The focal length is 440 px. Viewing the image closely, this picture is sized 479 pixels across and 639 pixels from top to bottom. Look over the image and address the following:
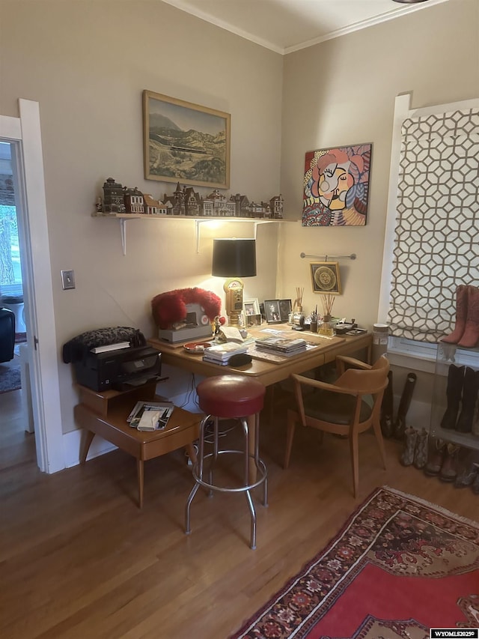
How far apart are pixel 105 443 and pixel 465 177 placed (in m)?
2.84

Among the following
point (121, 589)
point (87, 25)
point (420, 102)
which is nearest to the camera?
point (121, 589)

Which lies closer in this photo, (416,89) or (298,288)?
(416,89)

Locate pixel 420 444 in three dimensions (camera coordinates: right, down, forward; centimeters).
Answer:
(113, 78, 276)

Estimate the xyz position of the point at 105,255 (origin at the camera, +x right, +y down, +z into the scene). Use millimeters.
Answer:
(-826, -396, 2717)

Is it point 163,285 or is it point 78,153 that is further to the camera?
point 163,285

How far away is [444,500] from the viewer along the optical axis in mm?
2430

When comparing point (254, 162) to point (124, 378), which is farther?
point (254, 162)

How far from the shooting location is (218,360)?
8.30 feet

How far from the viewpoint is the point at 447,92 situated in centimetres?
278

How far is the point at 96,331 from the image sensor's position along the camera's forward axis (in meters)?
2.65

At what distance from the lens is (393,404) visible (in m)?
3.21

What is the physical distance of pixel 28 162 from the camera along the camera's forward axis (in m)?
2.32

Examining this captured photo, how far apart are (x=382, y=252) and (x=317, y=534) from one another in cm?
198

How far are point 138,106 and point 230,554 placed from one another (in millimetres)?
2571

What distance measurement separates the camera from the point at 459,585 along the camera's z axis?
185 cm

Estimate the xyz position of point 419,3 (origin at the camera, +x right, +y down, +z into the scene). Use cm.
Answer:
(114, -199, 279)

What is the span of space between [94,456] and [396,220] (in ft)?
8.48

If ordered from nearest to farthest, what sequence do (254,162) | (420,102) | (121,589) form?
(121,589) → (420,102) → (254,162)

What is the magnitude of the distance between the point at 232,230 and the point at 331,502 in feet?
6.82

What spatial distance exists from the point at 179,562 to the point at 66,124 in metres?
2.32

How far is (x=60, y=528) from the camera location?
2174mm

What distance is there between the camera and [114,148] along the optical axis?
8.75ft
